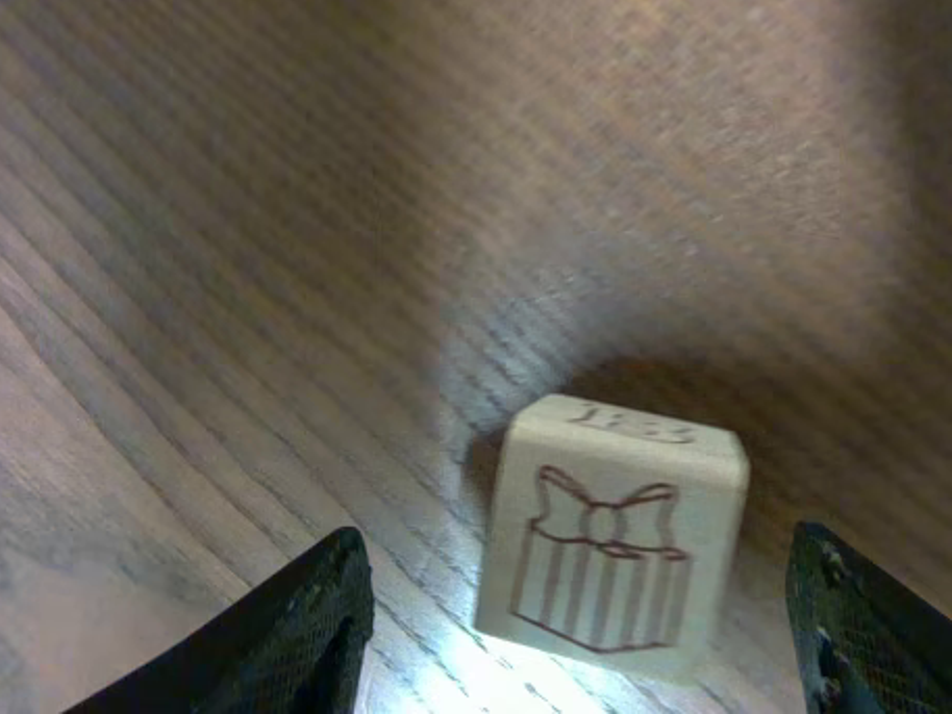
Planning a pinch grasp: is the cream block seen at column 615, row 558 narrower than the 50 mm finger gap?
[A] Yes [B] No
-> A
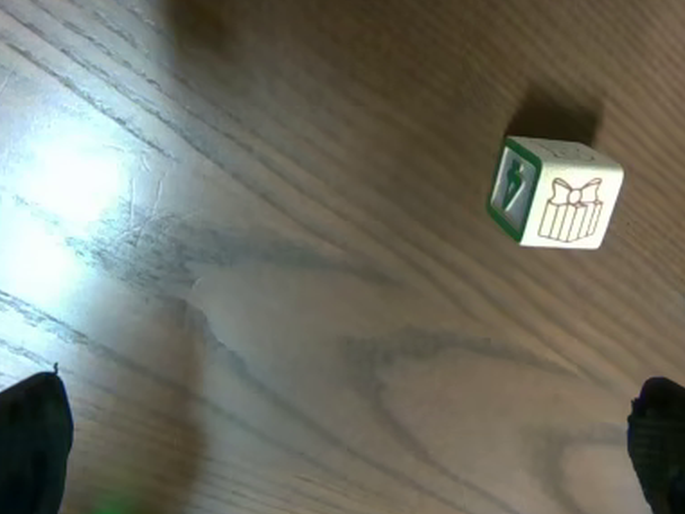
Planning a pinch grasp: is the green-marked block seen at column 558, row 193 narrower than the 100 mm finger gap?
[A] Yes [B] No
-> A
